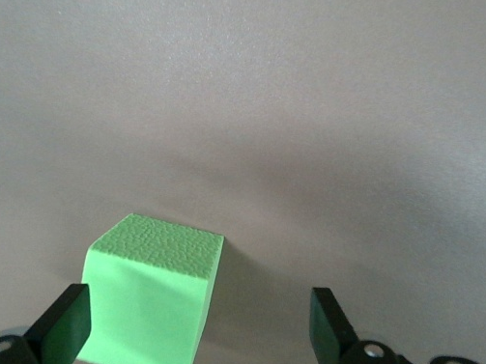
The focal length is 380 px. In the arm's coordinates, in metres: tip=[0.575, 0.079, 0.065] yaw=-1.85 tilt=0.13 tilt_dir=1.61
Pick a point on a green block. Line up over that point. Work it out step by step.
Green block: at (149, 301)
Going straight down, the gripper lands at: (201, 304)
Gap right in the picture ~ -0.023 m
Gap up in the picture ~ 0.001 m
Picture right, in the arm's axes = (cos(yaw), sin(yaw)) = (cos(-1.85), sin(-1.85)) = (-0.276, -0.961)
Picture up, in the arm's axes = (-sin(yaw), cos(yaw)) = (0.961, -0.276)
Move = gap right * picture right + gap up * picture up = -0.023 * (-0.276, -0.961) + 0.001 * (0.961, -0.276) = (0.007, 0.022) m
Goal = tip + move = (0.575, 0.079) + (0.007, 0.022) = (0.582, 0.101) m
Length of the move = sqrt(0.007**2 + 0.022**2) = 0.023 m
Lined up already (within 0.02 m)? 0.023 >= 0.02, so no
